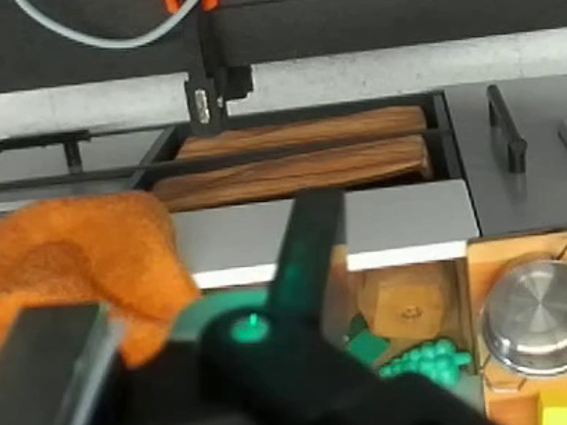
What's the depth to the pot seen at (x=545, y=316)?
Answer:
779 mm
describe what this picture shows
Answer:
a slightly blurry view from a robot gripper over what looks like a toy kitchen, with an orange cloth on the left, wood-look pieces behind a dark bar, and a shiny metal container and a green toy-like item at the lower right.
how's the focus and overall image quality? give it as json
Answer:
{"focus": "soft, with the closest dark parts very blurry", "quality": "low, not much fine detail"}
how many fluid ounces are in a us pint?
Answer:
there are 16 us fluid ounces in a us pint.
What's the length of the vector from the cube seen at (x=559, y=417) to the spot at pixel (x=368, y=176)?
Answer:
333 mm
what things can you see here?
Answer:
there's an orange cloth, some brown wood-look pieces in a dark-framed opening, a round shiny metal pot or bowl, a bumpy green toy-like item, a yellow block and dark gripper parts.
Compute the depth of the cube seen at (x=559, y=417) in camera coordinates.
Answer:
794 mm
